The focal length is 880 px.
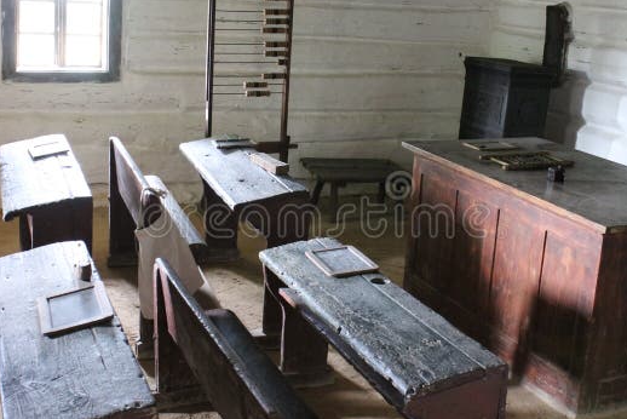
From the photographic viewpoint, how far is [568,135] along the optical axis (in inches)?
292

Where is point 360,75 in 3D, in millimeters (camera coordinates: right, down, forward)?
(419, -1203, 7901)

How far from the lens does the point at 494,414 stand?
3255 mm

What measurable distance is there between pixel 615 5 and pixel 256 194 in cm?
362

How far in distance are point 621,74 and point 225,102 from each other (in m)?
3.20

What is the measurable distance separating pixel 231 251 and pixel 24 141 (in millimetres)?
1619

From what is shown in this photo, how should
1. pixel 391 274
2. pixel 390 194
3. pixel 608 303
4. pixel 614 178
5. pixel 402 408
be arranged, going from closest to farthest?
1. pixel 402 408
2. pixel 608 303
3. pixel 614 178
4. pixel 391 274
5. pixel 390 194

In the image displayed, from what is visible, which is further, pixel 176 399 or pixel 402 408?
pixel 176 399

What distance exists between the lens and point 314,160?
25.5 feet

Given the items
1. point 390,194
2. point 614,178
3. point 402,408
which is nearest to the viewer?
point 402,408

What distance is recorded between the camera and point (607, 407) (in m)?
4.39

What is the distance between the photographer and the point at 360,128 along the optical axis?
8.05 m

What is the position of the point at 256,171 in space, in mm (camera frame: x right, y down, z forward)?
(-350, -233, 5370)

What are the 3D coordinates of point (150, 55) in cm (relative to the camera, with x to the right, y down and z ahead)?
(-131, -124, 708)

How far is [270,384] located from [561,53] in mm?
4769

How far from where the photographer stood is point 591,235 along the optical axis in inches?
162

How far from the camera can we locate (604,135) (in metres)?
7.00

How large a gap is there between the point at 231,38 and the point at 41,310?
4393 mm

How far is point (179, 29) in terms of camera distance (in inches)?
280

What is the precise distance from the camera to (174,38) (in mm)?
7114

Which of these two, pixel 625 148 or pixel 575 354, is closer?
pixel 575 354

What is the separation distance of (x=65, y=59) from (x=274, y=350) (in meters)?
3.36

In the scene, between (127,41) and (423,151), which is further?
(127,41)
